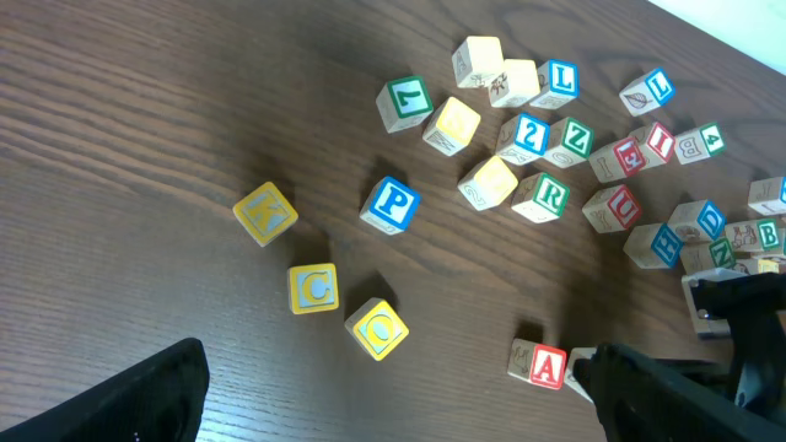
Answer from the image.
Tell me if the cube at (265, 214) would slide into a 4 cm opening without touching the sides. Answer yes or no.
Yes.
